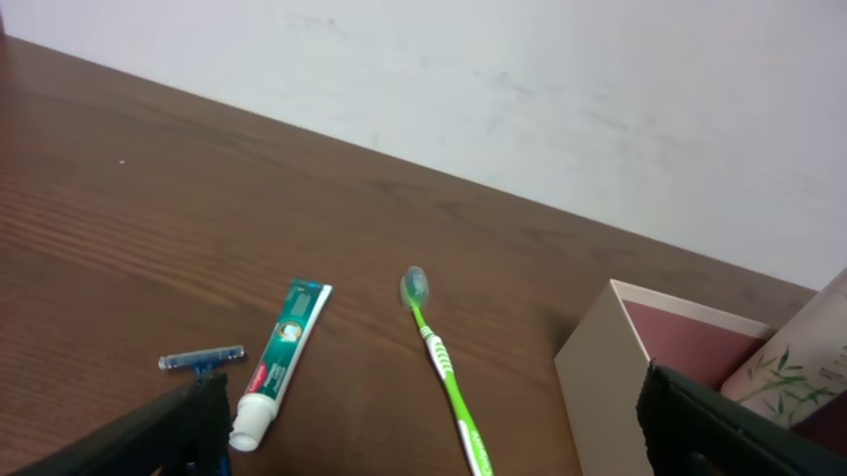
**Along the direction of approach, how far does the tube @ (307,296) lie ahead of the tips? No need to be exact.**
20 cm

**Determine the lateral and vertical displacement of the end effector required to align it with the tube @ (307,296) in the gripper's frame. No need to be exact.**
Left: 9 cm, down: 11 cm

